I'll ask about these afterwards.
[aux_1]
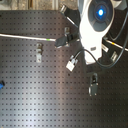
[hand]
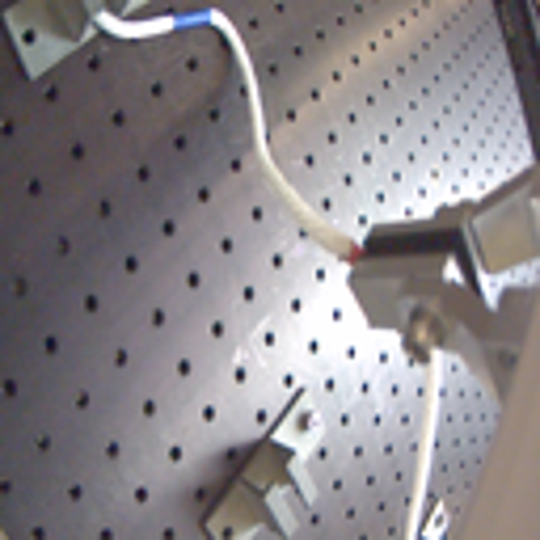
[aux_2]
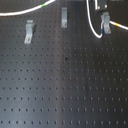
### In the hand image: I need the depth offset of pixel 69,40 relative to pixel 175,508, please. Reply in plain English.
I'd say -1.4 inches.

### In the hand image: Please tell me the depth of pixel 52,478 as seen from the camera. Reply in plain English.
Roughly 7.4 inches from the viewpoint.

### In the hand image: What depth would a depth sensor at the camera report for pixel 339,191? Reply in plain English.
Approximately 11.9 inches.

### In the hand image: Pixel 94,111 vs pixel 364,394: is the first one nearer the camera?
Yes.

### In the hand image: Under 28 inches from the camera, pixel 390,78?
Yes.

